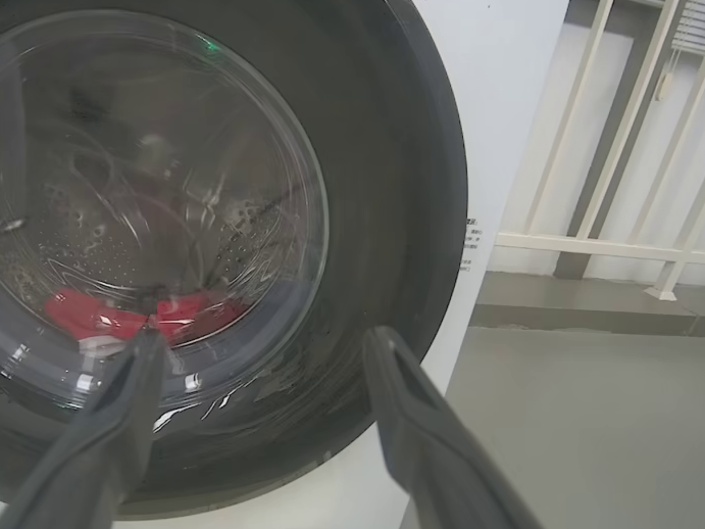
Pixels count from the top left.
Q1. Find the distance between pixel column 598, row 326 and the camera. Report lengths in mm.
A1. Roughly 1534 millimeters.

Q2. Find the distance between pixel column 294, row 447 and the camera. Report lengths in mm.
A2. Roughly 406 millimeters.

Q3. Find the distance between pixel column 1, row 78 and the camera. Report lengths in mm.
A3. Roughly 292 millimeters.

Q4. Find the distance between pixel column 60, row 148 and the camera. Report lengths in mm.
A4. Roughly 355 millimeters.

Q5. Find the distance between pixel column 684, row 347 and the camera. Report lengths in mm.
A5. Roughly 1464 millimeters.

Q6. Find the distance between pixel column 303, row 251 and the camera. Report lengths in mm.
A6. Roughly 404 millimeters.

